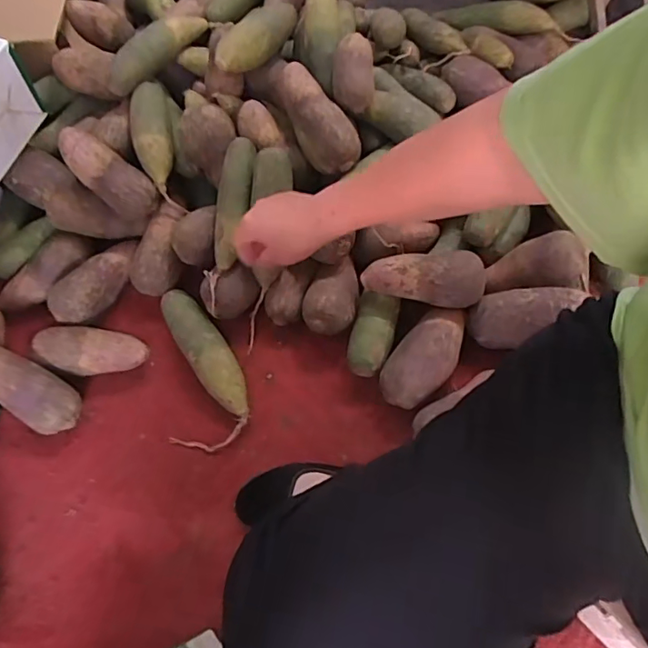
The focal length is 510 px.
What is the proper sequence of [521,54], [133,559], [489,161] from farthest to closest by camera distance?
[521,54] > [133,559] > [489,161]

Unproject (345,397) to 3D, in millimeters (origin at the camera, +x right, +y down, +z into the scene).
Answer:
(30, 101, 732)

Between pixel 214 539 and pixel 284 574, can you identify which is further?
pixel 214 539

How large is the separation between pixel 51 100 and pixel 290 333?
57.6 cm

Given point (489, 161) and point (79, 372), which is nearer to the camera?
point (489, 161)

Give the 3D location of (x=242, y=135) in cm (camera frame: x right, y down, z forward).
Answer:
(-11.9, -27.5, 72.6)

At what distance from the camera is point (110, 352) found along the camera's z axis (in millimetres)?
725

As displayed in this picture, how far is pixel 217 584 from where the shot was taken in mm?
658

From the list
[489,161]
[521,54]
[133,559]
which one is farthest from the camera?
[521,54]

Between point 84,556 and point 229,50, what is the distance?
69.2 cm

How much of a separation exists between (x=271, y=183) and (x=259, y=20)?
0.26 meters

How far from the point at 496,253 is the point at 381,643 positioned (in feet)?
1.98

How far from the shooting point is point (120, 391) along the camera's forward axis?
76.3cm

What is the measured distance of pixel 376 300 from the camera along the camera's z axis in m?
0.74

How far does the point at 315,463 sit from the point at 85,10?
855 mm

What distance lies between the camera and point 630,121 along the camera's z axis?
222 millimetres

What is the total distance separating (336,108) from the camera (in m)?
0.69

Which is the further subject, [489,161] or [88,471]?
[88,471]

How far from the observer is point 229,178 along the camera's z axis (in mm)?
679

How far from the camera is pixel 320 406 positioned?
0.73m

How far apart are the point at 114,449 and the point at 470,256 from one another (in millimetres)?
563

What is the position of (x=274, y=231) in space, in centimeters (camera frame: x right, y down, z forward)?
(-4.8, -9.1, 49.2)

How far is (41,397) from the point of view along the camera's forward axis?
0.69m
